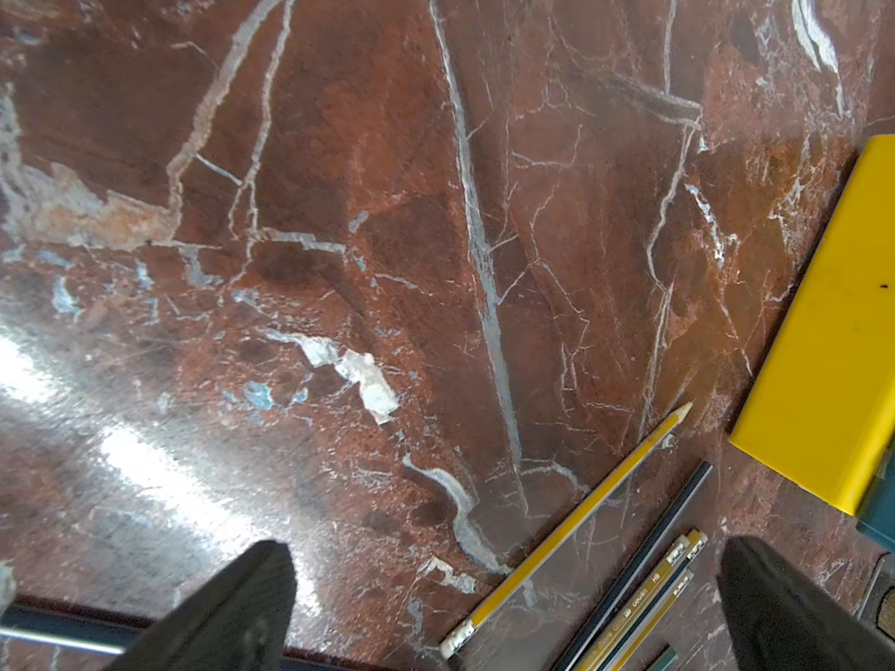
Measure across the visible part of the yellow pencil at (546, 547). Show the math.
Real span ≈ 17.9 cm
Edge pixels: (442, 654), (689, 402)
Apparent span = √((689 − 442)² + (654 − 402)²) = 353 px
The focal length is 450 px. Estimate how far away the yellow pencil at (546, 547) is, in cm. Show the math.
Depth = focal length × real span ÷ apparent span = 450 × 17.9 ÷ 353 = 22.8 cm
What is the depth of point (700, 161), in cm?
22.4
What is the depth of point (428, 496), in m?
0.195
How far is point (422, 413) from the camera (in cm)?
18.3
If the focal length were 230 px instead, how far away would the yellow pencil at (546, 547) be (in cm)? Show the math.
Depth = focal length × real span ÷ apparent span = 230 × 17.9 ÷ 353 = 11.7 cm
